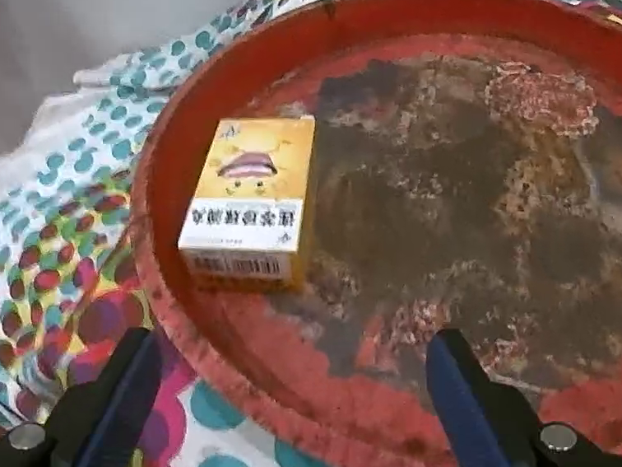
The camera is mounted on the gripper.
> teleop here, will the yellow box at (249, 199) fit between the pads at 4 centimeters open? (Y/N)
N
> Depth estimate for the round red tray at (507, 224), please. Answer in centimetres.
22.6
